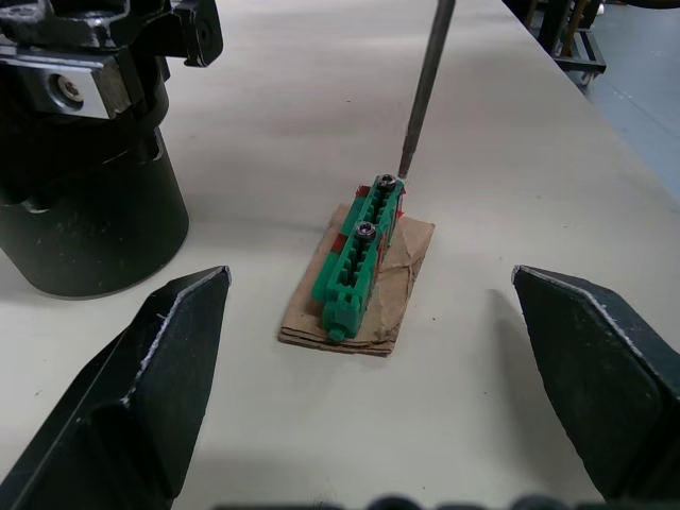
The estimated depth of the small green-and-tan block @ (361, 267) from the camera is 9.7 cm.
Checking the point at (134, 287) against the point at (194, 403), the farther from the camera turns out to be the point at (134, 287).
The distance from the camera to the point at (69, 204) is 9.0 cm.
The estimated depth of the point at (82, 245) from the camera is 9.9 cm.
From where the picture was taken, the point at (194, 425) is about 8.1 cm away.
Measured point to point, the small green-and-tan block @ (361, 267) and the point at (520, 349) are 4.2 cm apart.
